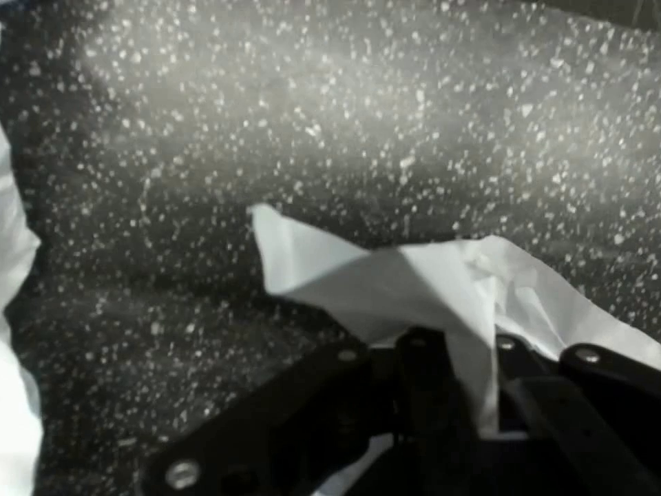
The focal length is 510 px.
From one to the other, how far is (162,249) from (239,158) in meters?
0.041

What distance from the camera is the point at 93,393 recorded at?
0.601 feet

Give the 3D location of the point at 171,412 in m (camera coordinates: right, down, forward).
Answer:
(-0.058, 0.060, 0.185)

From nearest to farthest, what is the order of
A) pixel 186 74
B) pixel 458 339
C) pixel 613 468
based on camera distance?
pixel 613 468, pixel 458 339, pixel 186 74

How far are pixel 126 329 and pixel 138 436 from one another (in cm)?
4.1

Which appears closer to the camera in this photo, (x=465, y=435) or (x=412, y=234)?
(x=465, y=435)

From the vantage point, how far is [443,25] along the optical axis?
16.6 centimetres

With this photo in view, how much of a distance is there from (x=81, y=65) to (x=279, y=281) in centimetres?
9.5

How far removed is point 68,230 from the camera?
0.173 metres

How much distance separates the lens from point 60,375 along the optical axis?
0.182 m

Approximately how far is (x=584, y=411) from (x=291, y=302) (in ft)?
0.357

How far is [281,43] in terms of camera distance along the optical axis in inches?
6.52

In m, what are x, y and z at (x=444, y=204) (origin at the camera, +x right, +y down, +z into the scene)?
(0.040, -0.015, 0.176)

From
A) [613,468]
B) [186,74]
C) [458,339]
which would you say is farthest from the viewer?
[186,74]

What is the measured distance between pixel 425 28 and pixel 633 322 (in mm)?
130

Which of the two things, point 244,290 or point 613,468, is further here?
point 244,290

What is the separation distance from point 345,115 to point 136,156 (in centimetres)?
7.1

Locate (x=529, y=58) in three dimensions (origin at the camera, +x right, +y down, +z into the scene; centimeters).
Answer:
(6.7, -6.3, 16.9)

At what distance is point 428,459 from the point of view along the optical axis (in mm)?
79

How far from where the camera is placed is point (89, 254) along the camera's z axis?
17.5 cm

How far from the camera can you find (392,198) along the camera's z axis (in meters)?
0.175

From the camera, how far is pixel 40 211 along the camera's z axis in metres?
0.171

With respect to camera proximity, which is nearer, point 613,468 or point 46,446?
point 613,468
